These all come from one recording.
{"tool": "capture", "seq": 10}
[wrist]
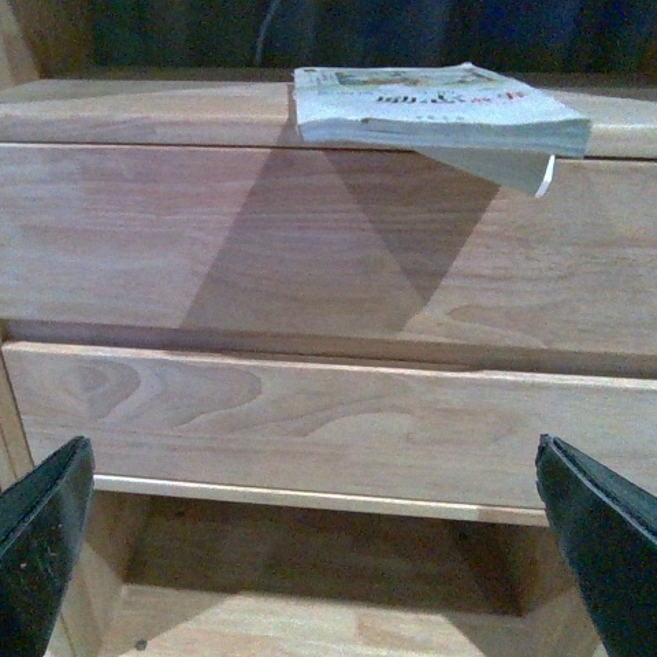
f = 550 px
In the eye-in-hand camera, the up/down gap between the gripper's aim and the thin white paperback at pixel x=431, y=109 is 28 millimeters up.
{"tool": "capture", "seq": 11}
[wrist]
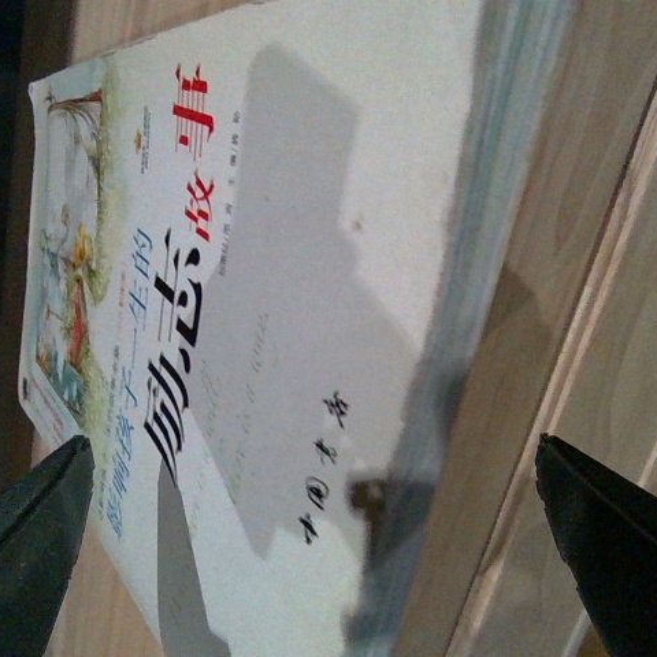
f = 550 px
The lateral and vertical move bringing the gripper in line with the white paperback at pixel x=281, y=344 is 6 millimeters left and 23 millimeters up.
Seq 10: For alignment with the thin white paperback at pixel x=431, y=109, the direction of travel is right.
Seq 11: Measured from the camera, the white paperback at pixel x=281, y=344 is 90 millimeters away.
